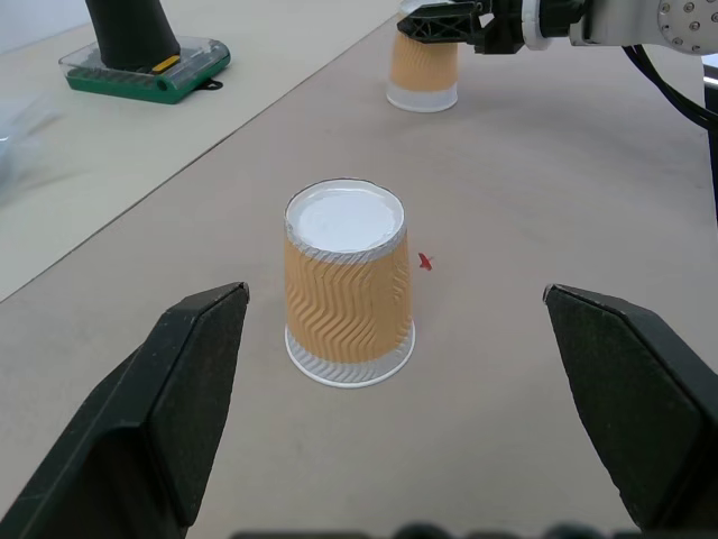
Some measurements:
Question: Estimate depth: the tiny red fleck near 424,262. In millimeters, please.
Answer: 279 mm

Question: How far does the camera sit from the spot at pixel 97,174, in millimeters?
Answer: 352 mm

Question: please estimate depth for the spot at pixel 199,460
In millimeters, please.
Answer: 73 mm

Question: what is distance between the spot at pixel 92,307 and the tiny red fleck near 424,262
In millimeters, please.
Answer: 200 mm

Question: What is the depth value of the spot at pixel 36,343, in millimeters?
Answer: 242 mm

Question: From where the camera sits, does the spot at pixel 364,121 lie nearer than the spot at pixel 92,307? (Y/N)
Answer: N

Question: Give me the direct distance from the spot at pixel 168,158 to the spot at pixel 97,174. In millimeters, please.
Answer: 56 mm

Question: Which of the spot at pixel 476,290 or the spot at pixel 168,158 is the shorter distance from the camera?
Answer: the spot at pixel 476,290

